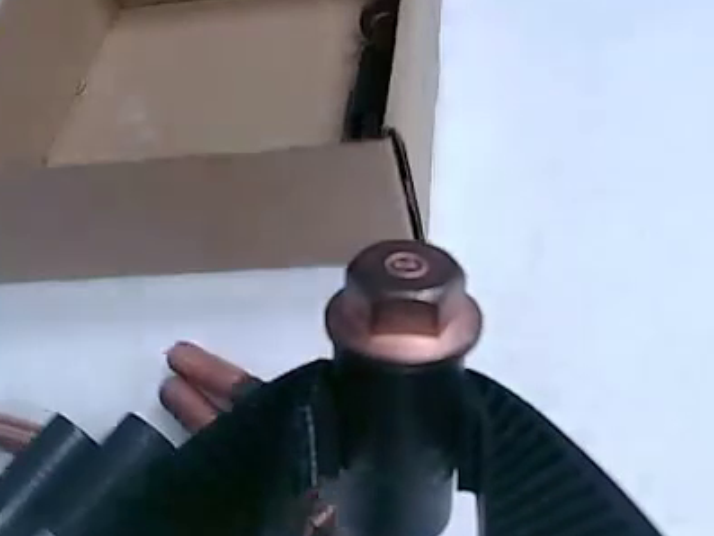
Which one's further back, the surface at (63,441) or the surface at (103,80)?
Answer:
The surface at (103,80).
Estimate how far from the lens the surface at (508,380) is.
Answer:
About 22.3 cm.
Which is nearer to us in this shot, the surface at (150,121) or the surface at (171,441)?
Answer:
The surface at (171,441).
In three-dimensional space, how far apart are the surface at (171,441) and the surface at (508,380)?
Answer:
About 9.7 cm.
